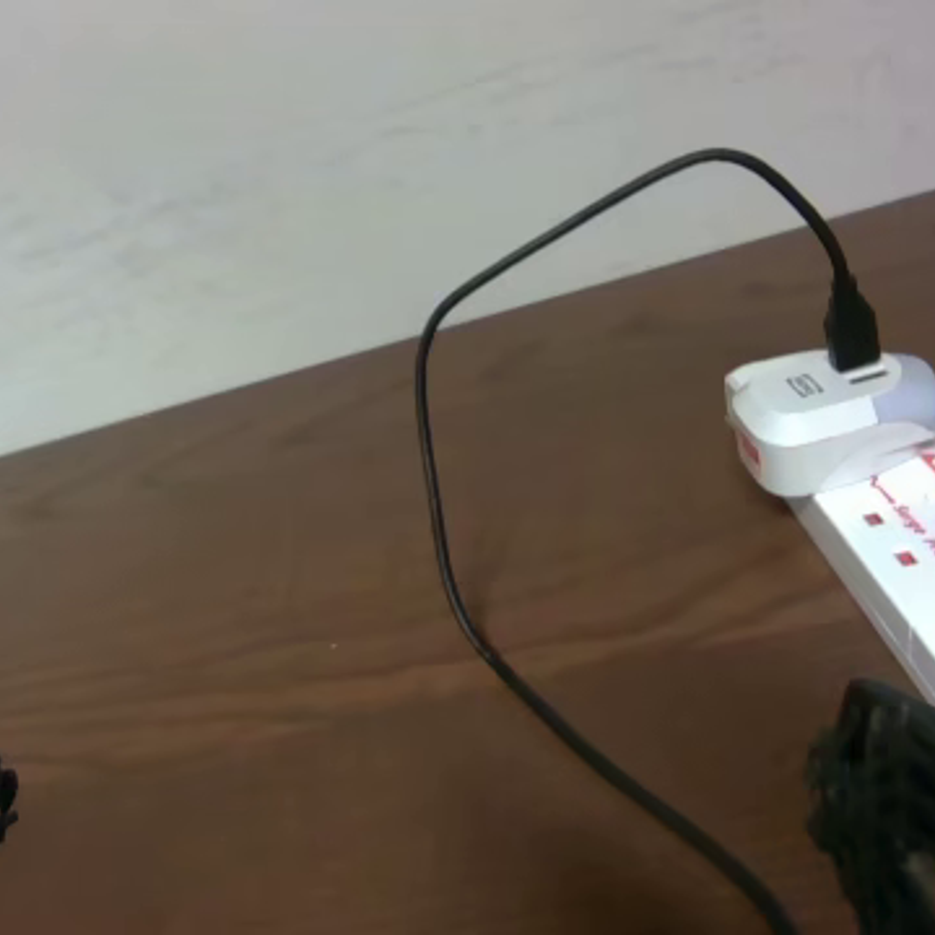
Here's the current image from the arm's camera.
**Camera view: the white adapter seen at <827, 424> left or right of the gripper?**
right

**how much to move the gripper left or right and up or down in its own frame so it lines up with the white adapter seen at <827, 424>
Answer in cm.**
15.7 to the right and 4.1 down

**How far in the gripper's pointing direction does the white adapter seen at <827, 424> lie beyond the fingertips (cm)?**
20.9

